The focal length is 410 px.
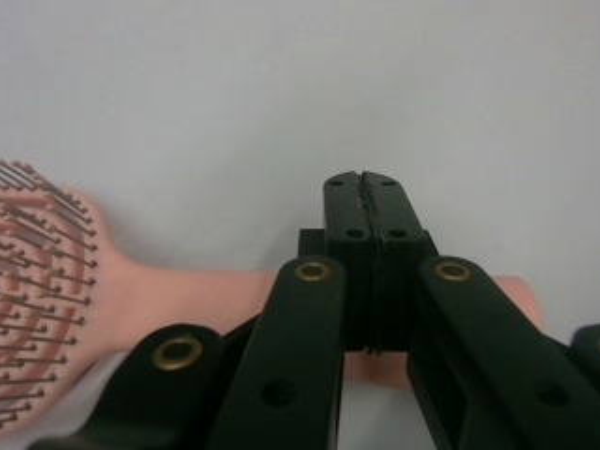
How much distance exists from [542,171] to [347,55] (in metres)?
0.08

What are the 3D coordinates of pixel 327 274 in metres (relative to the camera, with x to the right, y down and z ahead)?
(0.005, 0.009, 0.077)

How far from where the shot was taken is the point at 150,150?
14.1 cm

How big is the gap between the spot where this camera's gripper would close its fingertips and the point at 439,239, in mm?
26

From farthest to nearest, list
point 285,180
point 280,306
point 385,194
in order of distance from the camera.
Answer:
point 285,180, point 385,194, point 280,306

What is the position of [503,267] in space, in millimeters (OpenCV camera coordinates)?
(60, 13, 116)

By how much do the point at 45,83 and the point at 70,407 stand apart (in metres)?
0.11

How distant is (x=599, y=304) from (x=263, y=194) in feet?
0.34

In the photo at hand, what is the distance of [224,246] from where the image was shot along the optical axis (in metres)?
0.13

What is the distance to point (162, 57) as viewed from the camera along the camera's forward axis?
6.04 inches

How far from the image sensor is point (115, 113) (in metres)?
0.15

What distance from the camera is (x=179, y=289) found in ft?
0.34

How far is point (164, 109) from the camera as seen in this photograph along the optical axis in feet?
0.48

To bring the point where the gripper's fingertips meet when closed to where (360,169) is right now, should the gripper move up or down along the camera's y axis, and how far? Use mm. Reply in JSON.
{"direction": "up", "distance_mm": 20}

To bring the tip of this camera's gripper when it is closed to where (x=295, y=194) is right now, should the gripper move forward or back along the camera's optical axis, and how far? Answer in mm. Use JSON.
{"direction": "forward", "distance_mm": 20}

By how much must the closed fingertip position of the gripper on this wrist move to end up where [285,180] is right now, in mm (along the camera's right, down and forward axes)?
(-23, -16, 22)

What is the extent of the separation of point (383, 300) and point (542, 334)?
31 millimetres

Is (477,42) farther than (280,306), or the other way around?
(477,42)

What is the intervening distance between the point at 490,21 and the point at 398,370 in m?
0.13

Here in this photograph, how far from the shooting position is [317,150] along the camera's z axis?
135 mm

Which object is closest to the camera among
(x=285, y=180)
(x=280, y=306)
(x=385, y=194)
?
(x=280, y=306)

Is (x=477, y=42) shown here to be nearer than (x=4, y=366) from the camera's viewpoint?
No

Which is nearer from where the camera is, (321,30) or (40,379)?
(40,379)

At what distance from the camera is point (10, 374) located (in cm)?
11.4

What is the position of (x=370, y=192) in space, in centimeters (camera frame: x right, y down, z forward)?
(1.8, -0.8, 10.0)

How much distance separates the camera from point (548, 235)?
11.8 centimetres

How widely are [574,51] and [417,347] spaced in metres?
0.13
